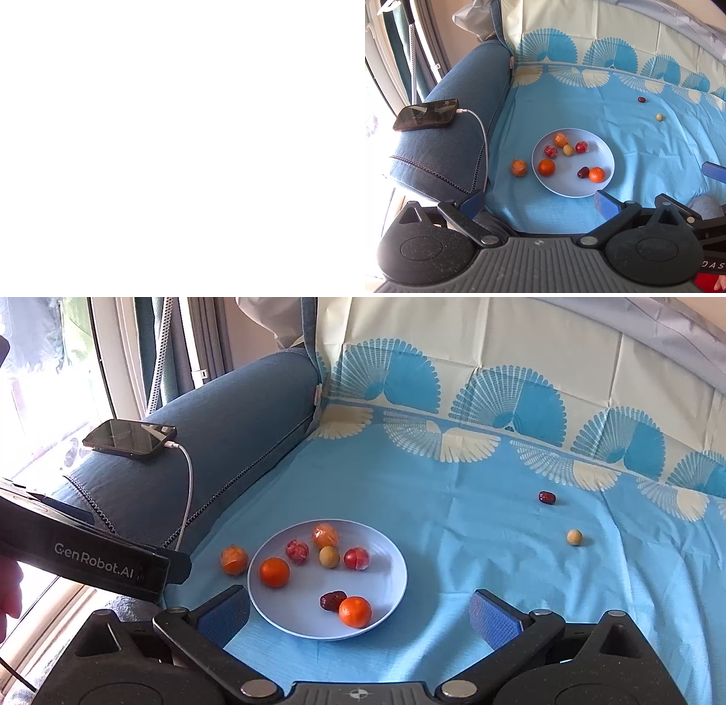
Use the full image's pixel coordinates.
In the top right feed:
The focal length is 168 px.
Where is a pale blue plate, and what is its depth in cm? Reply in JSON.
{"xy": [599, 146], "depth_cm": 41.5}
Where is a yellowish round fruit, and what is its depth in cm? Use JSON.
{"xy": [568, 149], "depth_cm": 40.5}
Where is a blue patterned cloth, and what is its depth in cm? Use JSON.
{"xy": [568, 108], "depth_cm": 53.6}
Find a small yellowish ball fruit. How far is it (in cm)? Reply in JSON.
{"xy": [659, 117], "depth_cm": 48.2}
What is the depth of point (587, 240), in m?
0.060
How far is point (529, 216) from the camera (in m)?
0.331
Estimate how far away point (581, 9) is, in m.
0.487
